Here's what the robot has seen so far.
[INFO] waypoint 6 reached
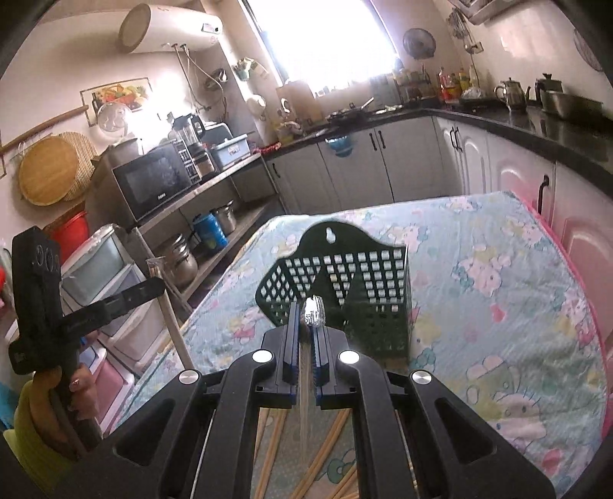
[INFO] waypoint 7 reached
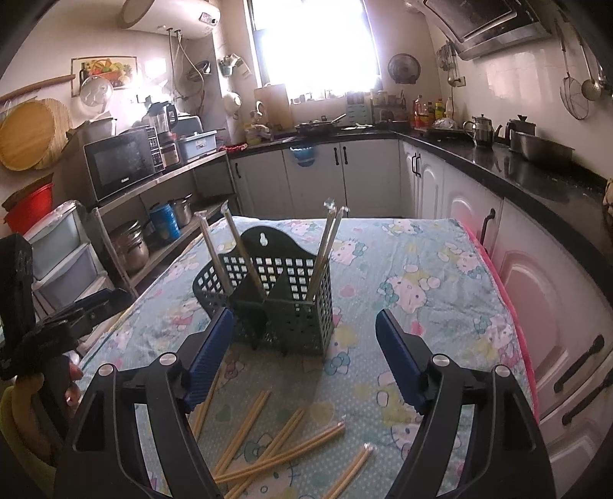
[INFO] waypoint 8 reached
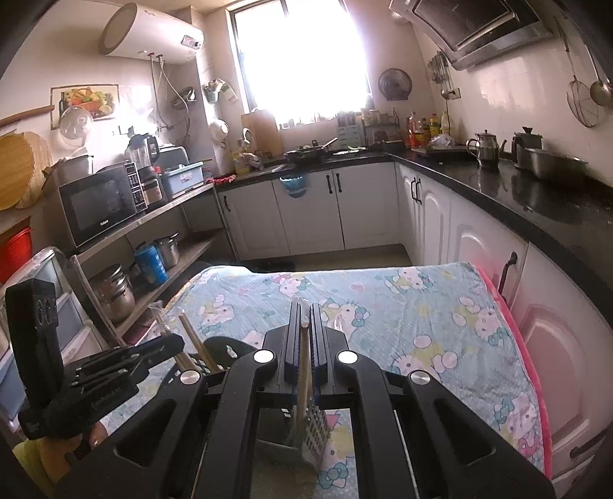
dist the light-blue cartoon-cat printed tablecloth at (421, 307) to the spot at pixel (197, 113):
2.1 m
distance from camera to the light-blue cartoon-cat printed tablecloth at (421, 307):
0.4 m
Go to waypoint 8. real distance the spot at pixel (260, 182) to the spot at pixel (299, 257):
0.6 m
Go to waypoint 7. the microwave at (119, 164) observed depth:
0.8 m
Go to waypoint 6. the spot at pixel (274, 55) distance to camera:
1.7 m
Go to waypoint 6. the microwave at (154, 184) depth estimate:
0.9 m
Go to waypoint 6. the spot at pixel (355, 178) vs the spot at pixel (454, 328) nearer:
the spot at pixel (454, 328)
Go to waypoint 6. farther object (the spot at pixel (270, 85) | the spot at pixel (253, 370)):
the spot at pixel (270, 85)
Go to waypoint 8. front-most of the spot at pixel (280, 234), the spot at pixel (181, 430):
the spot at pixel (181, 430)
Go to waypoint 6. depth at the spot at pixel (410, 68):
1.3 m
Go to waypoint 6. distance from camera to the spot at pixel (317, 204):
1.8 m
